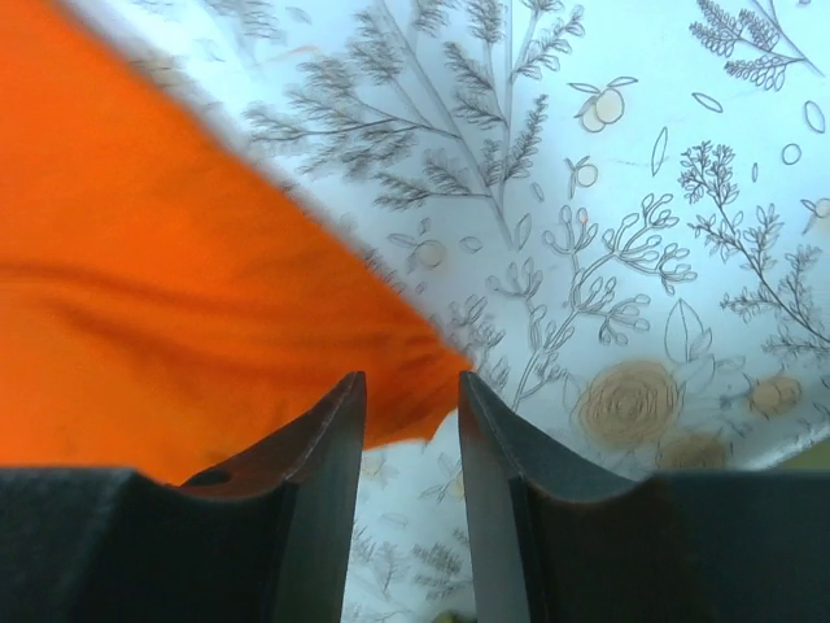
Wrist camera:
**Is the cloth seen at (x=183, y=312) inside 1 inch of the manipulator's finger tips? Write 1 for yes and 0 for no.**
0

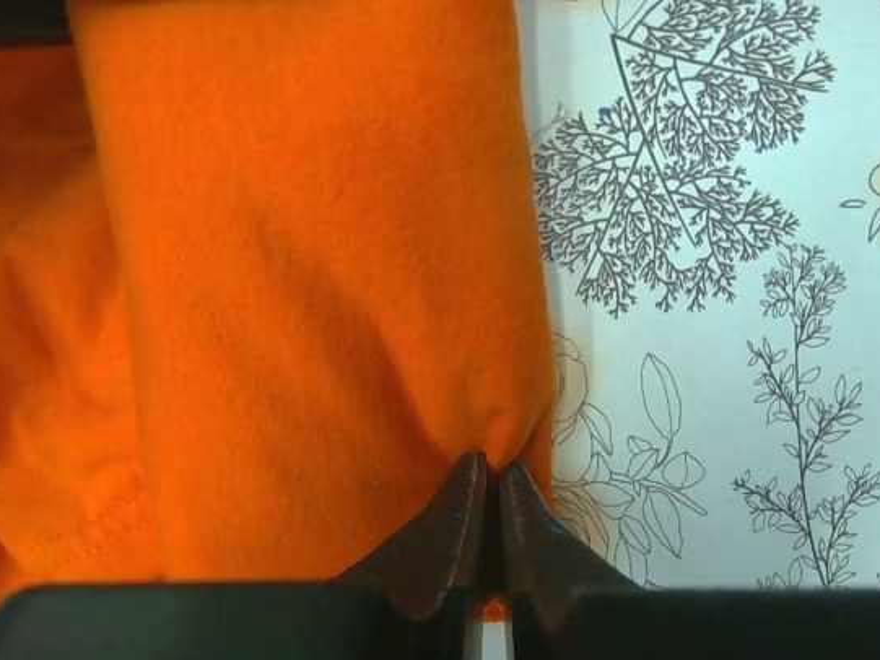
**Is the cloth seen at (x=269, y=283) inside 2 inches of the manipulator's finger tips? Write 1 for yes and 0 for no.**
0

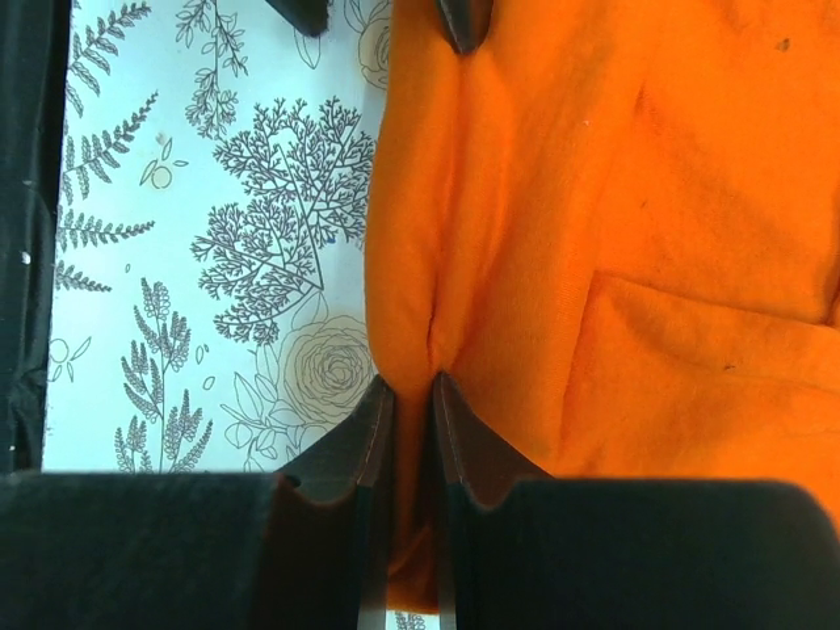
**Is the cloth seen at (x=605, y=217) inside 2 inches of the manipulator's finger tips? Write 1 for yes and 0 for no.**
0

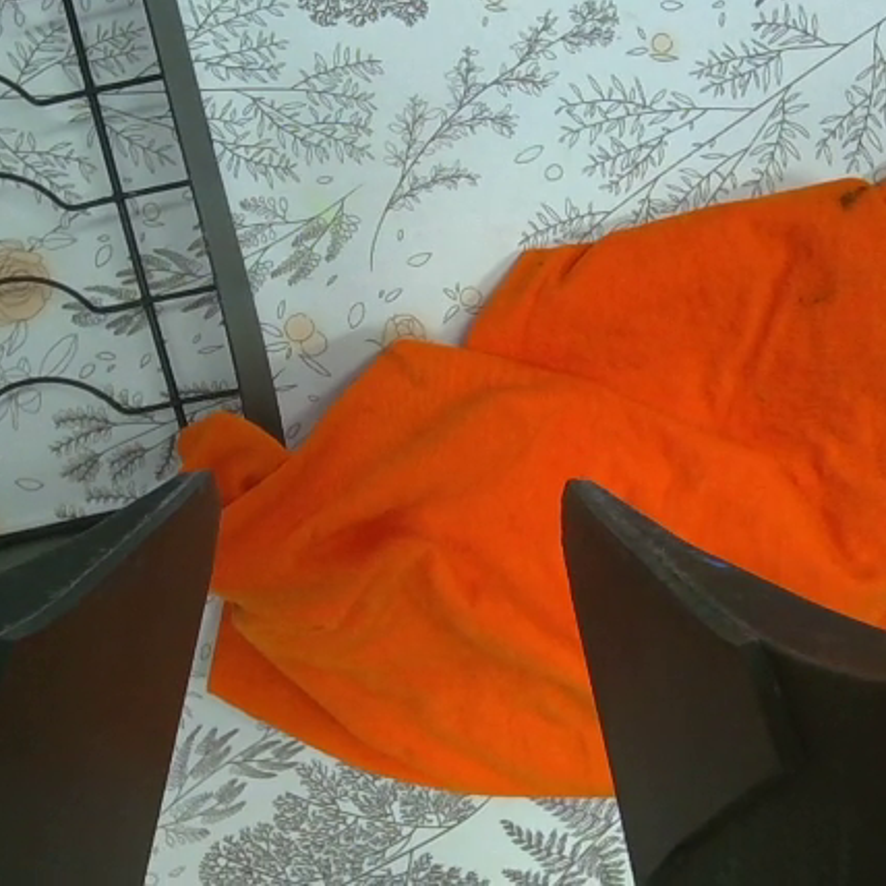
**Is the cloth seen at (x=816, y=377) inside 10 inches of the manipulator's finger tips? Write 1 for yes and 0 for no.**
1

